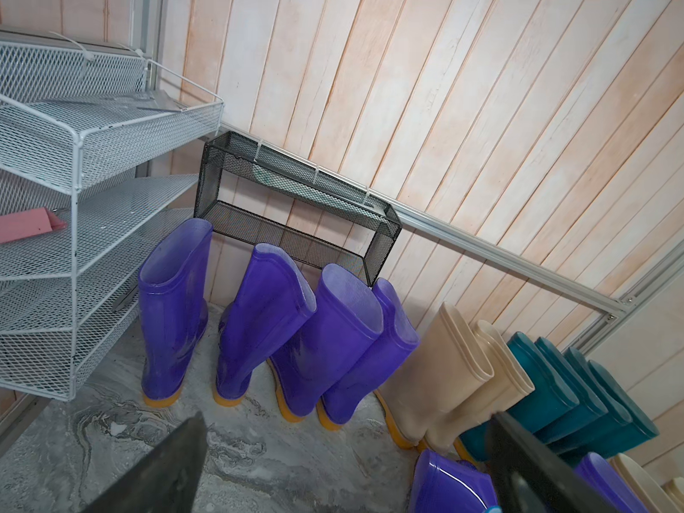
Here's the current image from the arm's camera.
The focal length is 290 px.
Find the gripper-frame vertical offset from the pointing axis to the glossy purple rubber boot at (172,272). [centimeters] For the arm to point straight at the glossy purple rubber boot at (172,272), its up/down shift in the gripper's own frame is 7.8 cm down.
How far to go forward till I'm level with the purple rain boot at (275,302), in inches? The purple rain boot at (275,302) is 12.6 in ahead.
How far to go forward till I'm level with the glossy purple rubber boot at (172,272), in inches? The glossy purple rubber boot at (172,272) is 9.6 in ahead.
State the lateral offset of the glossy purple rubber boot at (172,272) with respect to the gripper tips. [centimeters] Maybe 21.0 cm left.
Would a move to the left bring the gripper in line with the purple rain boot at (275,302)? yep
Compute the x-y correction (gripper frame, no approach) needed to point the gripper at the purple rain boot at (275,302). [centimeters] In the gripper's frame, pointing the fingers straight at the purple rain boot at (275,302) calls for a shift of 11.4 cm left and 17.3 cm down.
